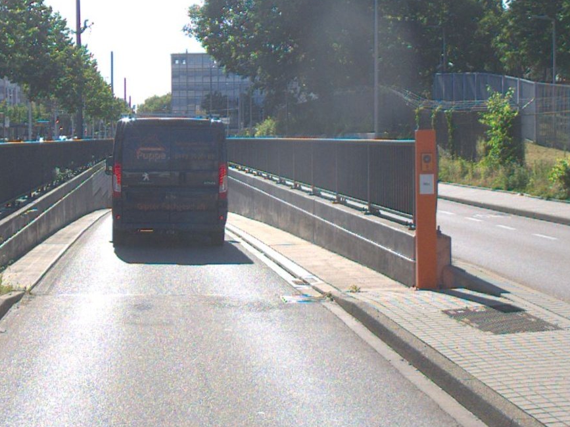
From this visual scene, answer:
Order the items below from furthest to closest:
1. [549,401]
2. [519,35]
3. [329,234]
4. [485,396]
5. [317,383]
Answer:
[519,35] > [329,234] > [317,383] > [485,396] > [549,401]

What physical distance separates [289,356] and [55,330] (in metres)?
2.15

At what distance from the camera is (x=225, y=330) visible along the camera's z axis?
9.33m

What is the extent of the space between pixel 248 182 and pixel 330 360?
902 inches

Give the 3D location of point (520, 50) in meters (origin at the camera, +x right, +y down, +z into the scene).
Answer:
(11.61, -7.75, 53.51)

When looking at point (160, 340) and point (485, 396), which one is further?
point (160, 340)

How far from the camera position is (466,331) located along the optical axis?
8.59 metres

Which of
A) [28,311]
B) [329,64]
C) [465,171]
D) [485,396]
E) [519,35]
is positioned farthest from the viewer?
[329,64]

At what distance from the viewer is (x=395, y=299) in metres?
10.5

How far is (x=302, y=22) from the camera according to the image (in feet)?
219

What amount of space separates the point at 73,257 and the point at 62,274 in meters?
2.68

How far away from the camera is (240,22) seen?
72.6 metres

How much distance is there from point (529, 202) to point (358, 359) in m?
18.5

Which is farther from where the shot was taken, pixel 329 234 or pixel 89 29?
pixel 89 29

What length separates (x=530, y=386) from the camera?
6.57m

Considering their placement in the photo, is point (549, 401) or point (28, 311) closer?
point (549, 401)

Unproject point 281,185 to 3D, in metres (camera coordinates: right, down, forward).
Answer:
(-0.09, -0.61, 24.30)

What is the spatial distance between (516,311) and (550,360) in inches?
77.2

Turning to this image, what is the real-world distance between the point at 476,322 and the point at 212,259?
769 centimetres

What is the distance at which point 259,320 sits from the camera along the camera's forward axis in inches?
396

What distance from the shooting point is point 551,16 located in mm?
52339

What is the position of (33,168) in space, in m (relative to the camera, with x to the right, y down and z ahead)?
(-4.70, -0.79, 19.57)

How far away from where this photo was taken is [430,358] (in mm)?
7734
